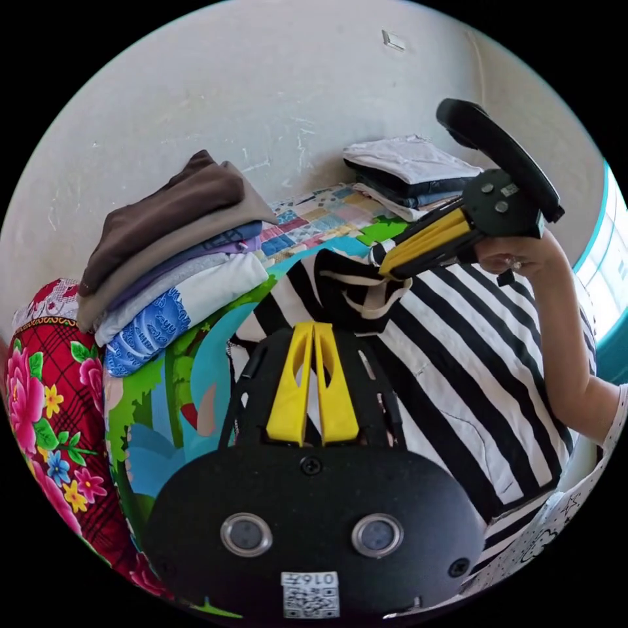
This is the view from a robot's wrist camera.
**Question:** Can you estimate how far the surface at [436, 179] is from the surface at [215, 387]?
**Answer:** approximately 67 centimetres

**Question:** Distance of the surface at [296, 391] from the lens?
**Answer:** approximately 8 centimetres

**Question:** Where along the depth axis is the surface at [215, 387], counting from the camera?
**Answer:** approximately 25 centimetres

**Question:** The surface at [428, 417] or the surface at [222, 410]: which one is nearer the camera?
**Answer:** the surface at [428, 417]

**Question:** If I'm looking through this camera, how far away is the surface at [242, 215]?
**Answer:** approximately 27 centimetres

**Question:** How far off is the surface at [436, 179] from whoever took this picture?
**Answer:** approximately 33 centimetres

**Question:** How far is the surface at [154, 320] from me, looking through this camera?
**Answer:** approximately 25 centimetres

